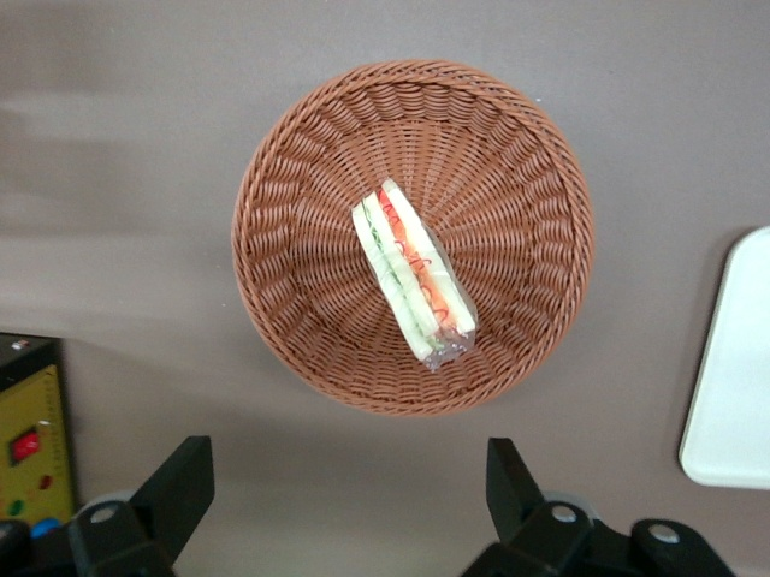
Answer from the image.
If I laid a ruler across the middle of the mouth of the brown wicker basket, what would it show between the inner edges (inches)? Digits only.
11

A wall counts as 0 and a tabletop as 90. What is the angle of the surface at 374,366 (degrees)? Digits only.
33

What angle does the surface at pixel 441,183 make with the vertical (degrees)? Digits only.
83

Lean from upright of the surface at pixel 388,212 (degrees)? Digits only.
45

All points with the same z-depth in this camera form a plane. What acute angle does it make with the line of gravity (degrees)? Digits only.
75

